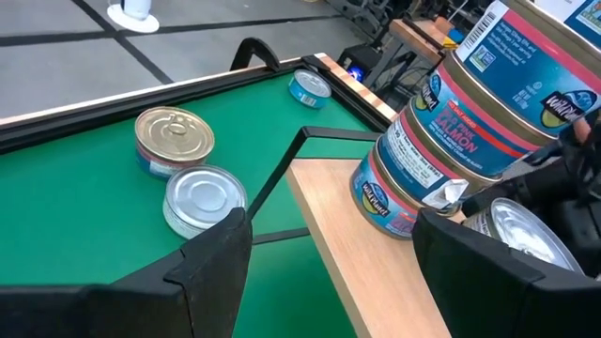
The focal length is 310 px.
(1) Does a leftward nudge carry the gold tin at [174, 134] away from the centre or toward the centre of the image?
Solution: away from the centre
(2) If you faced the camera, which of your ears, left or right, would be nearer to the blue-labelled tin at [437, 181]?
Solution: left
